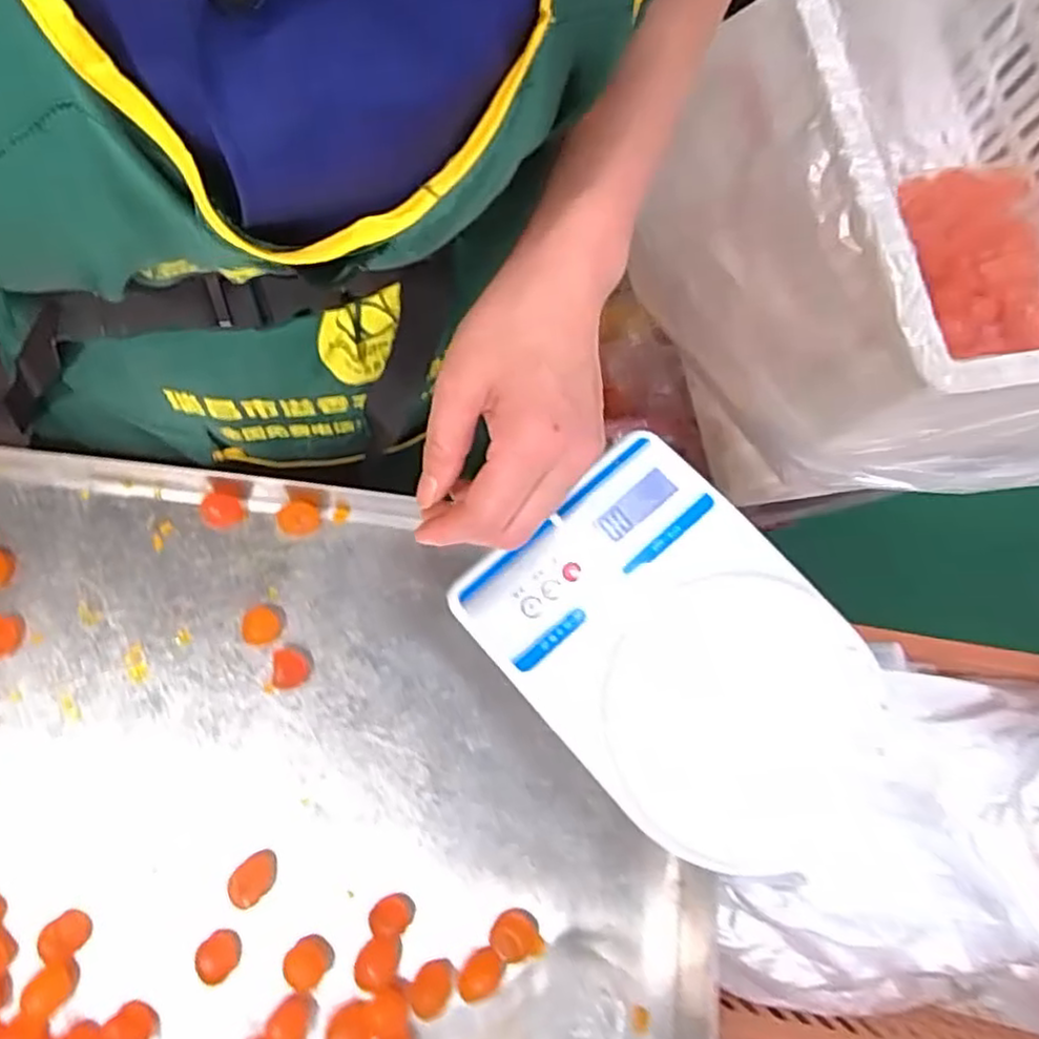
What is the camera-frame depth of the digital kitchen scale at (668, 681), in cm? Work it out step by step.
Opposite edges: (544, 525), (821, 843)
Actual size parallel to the image plane ≈ 21.8 cm
Size in the image = √((821 − 544)² + (843 − 525)²) = 422 px
Focal length ≈ 750 px
Distance = focal length × actual size / size in the image = 750 × 21.8 / 422 = 38.7 cm
